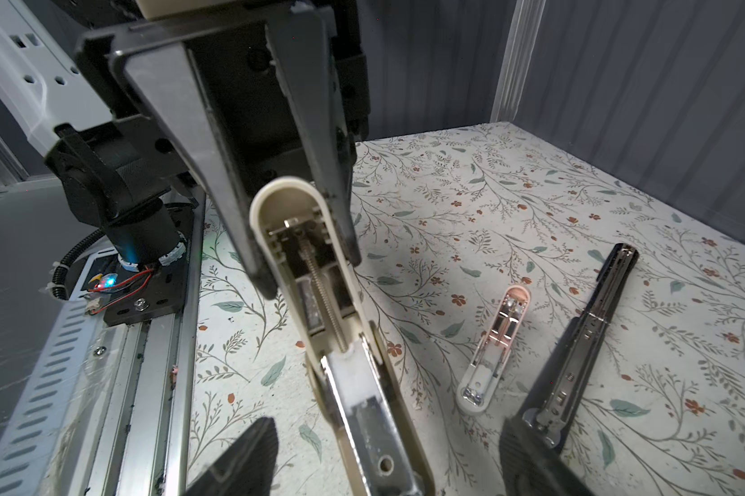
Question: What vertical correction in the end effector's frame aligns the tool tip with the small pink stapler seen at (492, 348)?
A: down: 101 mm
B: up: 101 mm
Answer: A: down: 101 mm

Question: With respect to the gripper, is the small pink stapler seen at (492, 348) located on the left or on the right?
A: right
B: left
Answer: A: right

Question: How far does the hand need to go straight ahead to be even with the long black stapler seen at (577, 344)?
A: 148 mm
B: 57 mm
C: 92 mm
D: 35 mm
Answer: A: 148 mm

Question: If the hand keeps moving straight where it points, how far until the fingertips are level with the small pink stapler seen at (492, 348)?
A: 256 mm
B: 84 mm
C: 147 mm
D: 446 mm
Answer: C: 147 mm

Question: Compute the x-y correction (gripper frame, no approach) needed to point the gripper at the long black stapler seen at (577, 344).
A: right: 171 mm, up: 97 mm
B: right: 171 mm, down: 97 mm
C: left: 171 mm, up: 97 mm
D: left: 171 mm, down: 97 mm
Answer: B: right: 171 mm, down: 97 mm

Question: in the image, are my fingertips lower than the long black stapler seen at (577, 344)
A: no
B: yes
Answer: B: yes

